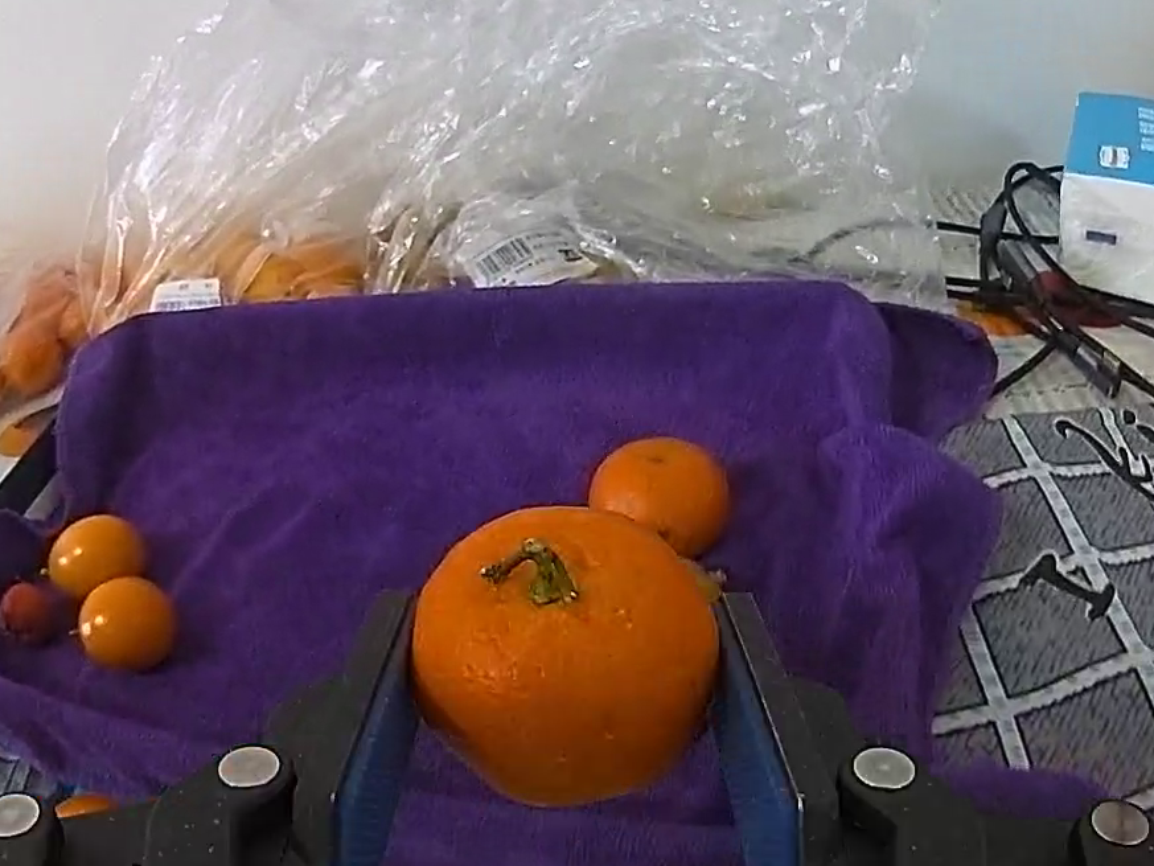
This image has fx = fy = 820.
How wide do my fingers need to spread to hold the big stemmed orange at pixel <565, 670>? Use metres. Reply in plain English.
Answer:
Something like 0.038 m.
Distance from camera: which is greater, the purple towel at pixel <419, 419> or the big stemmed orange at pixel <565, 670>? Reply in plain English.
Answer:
That's the purple towel.
